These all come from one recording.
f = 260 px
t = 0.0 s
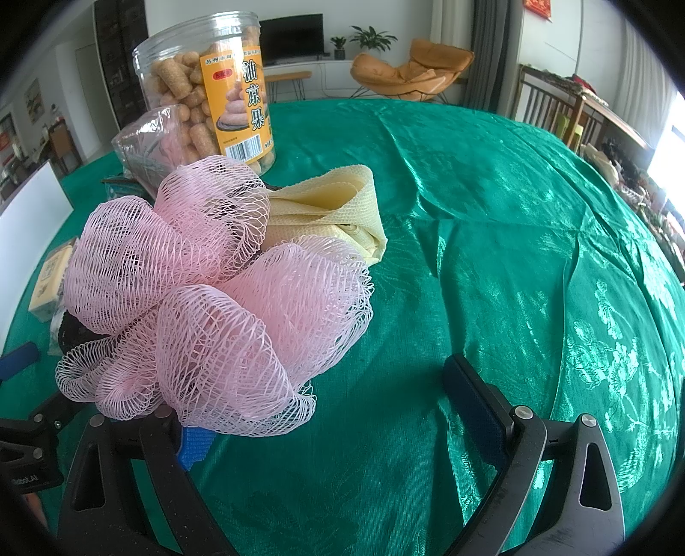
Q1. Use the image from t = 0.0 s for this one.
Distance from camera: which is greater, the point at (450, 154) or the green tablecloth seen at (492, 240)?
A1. It would be the point at (450, 154).

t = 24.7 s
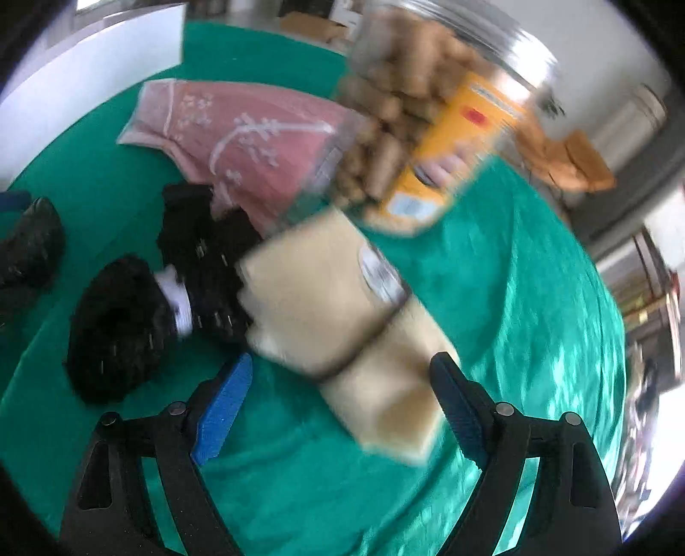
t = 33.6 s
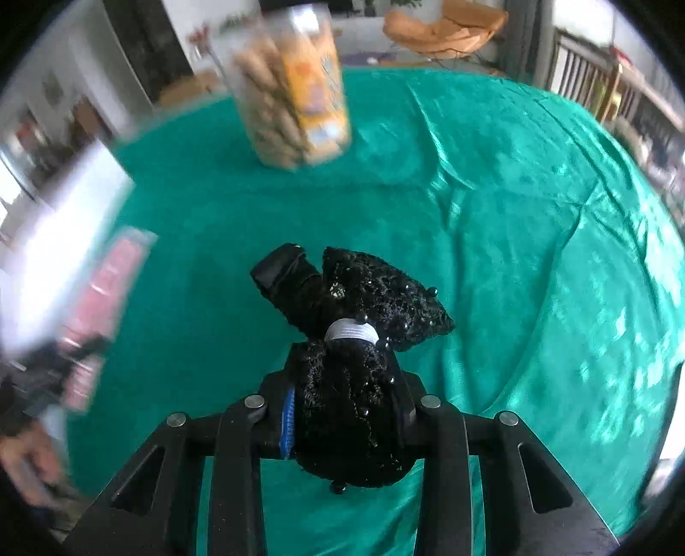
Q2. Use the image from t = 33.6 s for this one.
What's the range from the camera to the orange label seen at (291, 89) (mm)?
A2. It's roughly 171 millimeters from the lens.

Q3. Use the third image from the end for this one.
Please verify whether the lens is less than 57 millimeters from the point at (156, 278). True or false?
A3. False.

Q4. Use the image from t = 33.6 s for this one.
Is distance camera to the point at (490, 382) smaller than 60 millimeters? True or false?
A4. False.

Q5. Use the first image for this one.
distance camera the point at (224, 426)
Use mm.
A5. It's 66 millimeters away.

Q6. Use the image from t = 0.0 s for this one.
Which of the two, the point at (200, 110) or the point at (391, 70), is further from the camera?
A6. The point at (391, 70), it's more distant.

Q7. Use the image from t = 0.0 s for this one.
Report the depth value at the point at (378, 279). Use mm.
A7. 146 millimeters.

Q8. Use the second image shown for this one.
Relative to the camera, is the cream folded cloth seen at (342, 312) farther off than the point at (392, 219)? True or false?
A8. False.

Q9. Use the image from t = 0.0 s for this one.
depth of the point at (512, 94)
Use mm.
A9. The camera is 1416 millimeters from the point at (512, 94).

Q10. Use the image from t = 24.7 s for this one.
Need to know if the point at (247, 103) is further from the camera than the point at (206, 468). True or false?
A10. True.

